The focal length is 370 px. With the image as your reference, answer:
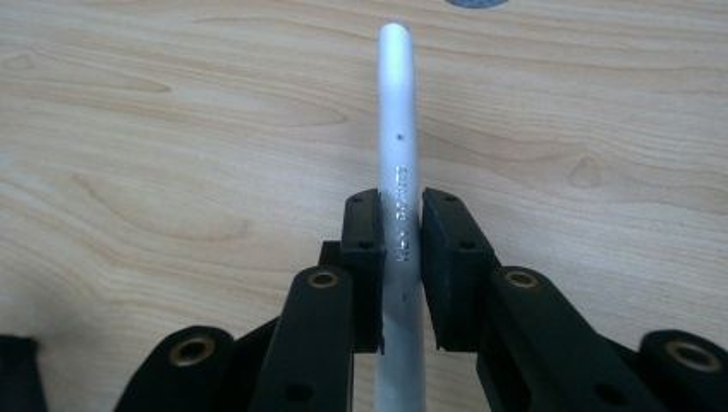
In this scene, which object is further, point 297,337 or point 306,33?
point 306,33

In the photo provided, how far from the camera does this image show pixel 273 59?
19.4cm

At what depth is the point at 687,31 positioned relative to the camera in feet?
0.56

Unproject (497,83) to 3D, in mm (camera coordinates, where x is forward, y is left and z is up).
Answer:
(172, -62, 57)

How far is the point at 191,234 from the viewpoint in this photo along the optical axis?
0.16 metres

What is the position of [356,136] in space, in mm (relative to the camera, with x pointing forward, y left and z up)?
(171, 3, 31)

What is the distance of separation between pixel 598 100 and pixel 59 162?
25.8 centimetres

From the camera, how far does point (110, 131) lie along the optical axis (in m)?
0.19

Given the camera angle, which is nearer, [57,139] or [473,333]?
[473,333]

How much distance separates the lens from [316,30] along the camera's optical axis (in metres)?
0.20

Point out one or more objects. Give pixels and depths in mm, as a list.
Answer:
- slim silver pen (399, 162): 105 mm

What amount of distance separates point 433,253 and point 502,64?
128 mm

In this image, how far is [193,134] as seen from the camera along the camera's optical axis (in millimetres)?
182

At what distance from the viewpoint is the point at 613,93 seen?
0.535 feet

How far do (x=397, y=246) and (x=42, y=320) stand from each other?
0.16 m

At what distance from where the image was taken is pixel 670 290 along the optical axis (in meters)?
0.13

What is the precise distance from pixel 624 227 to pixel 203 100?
0.20 metres

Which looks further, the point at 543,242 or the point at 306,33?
the point at 306,33
